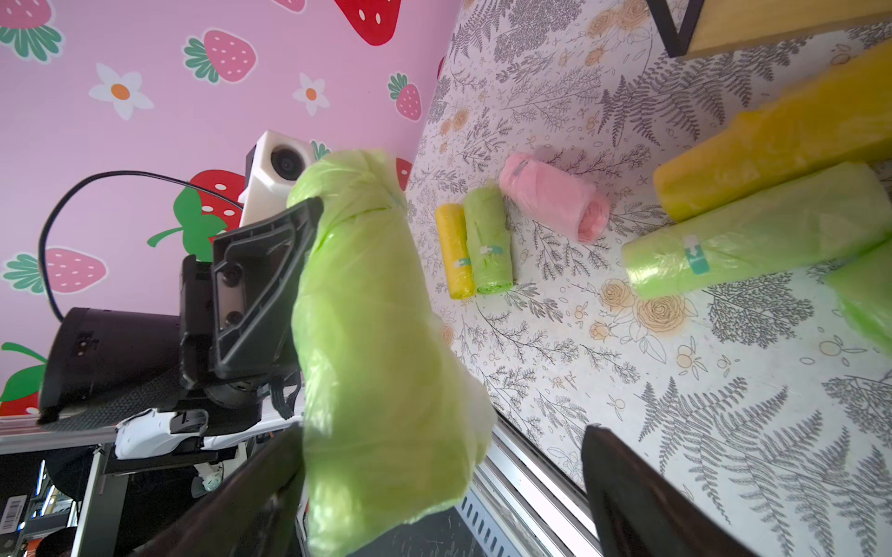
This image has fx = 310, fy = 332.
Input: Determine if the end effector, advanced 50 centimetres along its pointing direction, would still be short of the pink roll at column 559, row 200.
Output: no
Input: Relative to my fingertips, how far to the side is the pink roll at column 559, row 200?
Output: right 11.9 centimetres
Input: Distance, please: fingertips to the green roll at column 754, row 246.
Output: 25.9 centimetres
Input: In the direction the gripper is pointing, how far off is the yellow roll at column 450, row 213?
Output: 38.7 centimetres
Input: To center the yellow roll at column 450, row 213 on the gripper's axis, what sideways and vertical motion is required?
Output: right 1.2 centimetres, down 4.5 centimetres
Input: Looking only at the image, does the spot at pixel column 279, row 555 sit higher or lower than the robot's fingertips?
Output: lower
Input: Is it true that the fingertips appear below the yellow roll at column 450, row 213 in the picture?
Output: yes
